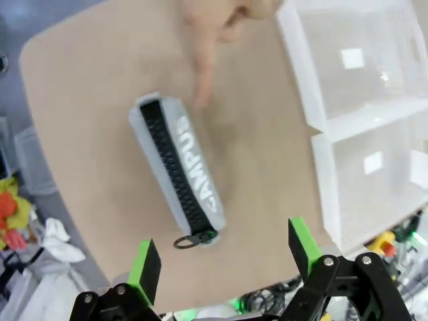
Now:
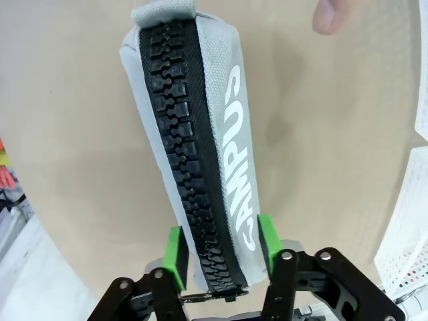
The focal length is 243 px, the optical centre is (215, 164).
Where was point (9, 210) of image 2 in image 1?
[20, 273]
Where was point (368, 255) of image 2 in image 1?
[317, 225]
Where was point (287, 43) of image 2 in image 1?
[208, 98]
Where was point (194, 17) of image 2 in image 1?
[159, 99]
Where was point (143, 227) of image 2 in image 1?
[149, 219]
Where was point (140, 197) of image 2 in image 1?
[146, 198]
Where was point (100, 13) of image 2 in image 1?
[113, 97]
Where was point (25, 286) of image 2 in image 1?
out of view
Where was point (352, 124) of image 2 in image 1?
[259, 131]
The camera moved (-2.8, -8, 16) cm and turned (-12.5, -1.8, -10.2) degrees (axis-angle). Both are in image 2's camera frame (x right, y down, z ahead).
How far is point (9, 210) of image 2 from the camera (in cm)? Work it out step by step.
Match in image 1: (20, 273)
Lens distortion: too large to triangulate
Estimated depth ≈ 127.6 cm
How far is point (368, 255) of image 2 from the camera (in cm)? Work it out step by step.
Match in image 1: (317, 225)
Lens distortion: too large to triangulate
Estimated depth ≈ 28.9 cm
